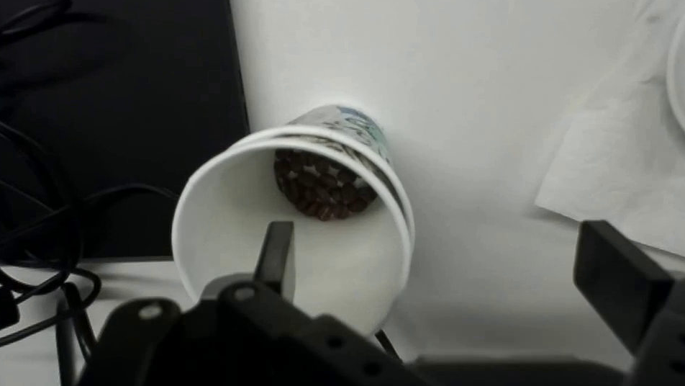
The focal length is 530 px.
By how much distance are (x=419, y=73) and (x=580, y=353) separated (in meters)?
0.205

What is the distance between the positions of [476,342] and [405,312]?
5.0cm

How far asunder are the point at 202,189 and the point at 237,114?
107 millimetres

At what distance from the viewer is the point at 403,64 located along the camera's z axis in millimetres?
293

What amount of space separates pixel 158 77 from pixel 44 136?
8.5cm

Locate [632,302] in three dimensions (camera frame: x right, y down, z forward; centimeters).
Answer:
(7.2, 2.7, 13.3)

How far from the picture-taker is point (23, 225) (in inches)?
13.05

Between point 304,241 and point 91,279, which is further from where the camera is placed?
point 91,279

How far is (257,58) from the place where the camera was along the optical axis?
0.985 ft

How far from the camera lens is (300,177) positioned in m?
0.303

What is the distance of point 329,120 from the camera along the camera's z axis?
23.7 cm

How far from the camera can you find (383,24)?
28.6cm

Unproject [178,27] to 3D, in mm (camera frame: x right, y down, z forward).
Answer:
(-91, -91, 288)

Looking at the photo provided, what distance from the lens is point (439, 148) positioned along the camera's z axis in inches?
12.08

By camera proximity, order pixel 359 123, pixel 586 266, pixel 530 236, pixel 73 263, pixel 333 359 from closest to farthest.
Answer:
pixel 333 359, pixel 586 266, pixel 359 123, pixel 530 236, pixel 73 263

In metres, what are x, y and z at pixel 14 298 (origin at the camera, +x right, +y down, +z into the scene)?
(-0.219, 0.070, 0.353)

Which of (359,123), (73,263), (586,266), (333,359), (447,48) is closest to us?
(333,359)

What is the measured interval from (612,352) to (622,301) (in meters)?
0.232

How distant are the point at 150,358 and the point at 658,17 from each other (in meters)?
0.285

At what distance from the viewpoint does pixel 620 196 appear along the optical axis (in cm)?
29.3

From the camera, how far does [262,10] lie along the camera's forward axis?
290 millimetres

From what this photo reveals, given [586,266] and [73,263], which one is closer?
[586,266]

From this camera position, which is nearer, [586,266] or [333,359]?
[333,359]
